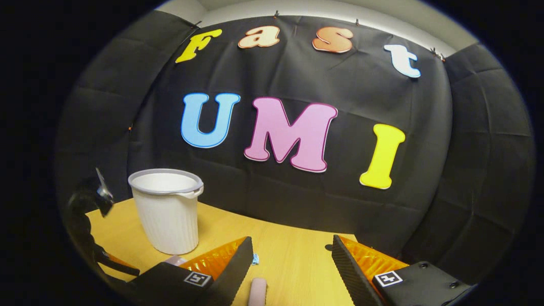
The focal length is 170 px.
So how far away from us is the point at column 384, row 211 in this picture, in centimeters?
49.6 cm
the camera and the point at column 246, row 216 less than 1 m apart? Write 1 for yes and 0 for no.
1
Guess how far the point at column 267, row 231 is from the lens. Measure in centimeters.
52.5 cm
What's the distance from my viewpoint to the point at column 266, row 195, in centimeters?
58.7 cm
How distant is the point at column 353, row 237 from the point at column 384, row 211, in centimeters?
18.2 cm
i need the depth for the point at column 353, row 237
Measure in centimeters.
52.5 cm
